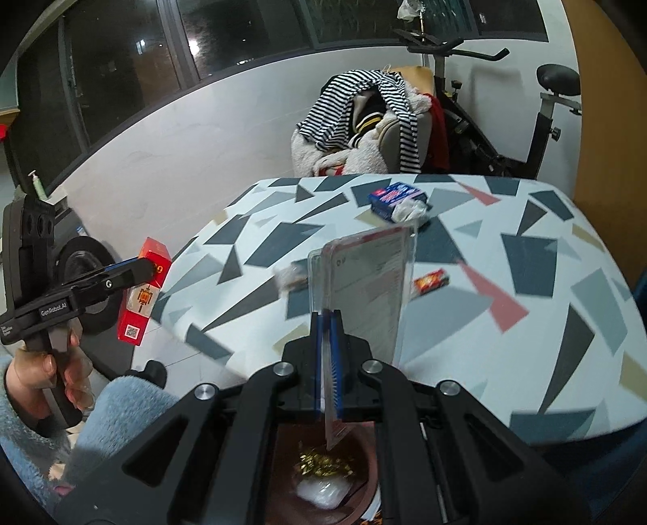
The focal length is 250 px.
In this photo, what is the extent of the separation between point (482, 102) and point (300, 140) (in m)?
1.022

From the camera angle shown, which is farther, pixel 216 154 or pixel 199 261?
pixel 216 154

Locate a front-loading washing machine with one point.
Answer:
(69, 262)

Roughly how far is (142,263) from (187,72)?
138.6 centimetres

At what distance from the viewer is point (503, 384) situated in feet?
0.580

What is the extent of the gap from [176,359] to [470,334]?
45.44 inches

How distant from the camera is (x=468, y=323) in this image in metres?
0.247

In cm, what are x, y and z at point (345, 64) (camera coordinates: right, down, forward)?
(11.4, -106.2, 105.2)

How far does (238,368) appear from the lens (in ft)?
0.944

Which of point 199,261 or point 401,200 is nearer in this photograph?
point 401,200

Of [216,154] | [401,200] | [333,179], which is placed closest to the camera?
[401,200]

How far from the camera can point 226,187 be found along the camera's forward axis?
47.37 inches

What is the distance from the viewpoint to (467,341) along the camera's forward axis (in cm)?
23.1

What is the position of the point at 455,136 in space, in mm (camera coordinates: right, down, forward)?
(625, -582, 959)

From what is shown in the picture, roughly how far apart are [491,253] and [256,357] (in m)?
0.366

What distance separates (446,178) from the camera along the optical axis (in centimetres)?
55.0

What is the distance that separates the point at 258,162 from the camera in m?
1.199

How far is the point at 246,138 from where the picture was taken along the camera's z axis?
1108mm
